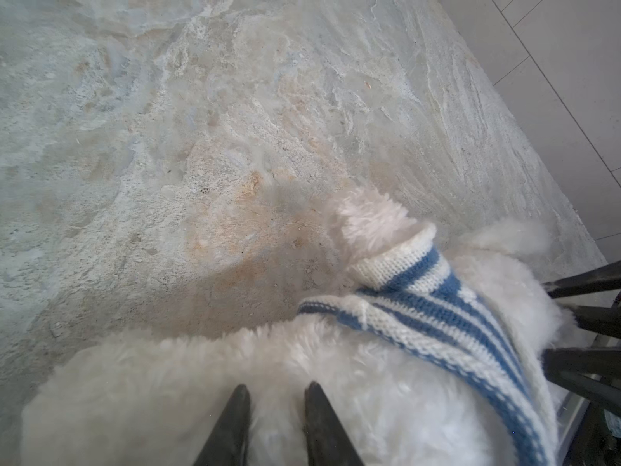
Query: Work out whether point column 328, row 110 or point column 449, row 384 is the more distant one.
1. point column 449, row 384 2. point column 328, row 110
Result: 2.
Query: I'm trying to figure out if point column 389, row 136 or point column 175, row 222 is closer to the camera. Which?
1. point column 175, row 222 2. point column 389, row 136
Result: 1.
Query: What distance separates point column 543, row 112 from the camera?
1. 215 millimeters 2. 558 millimeters 3. 346 millimeters 4. 133 millimeters
Result: 2.
Query: How far do you reckon point column 214, row 90 is from point column 328, row 110?
1. 123 millimeters 2. 182 millimeters
Result: 1.
Query: How much distance separates the camera from point column 214, row 90?
1. 233 millimeters 2. 114 millimeters
Result: 1.
Query: Tell me how far into the scene point column 156, row 80 sits, measured from the camera.
1. 115 millimeters 2. 208 millimeters 3. 64 millimeters 4. 375 millimeters
Result: 2.
Query: Please estimate how far point column 543, row 112 lies from point column 175, row 222.
1. 3761 millimeters 2. 2124 millimeters 3. 678 millimeters 4. 1200 millimeters
Result: 3.
Query: how far is it point column 389, row 136 to point column 449, row 384
1. 291 millimeters 2. 490 millimeters
Result: 1.
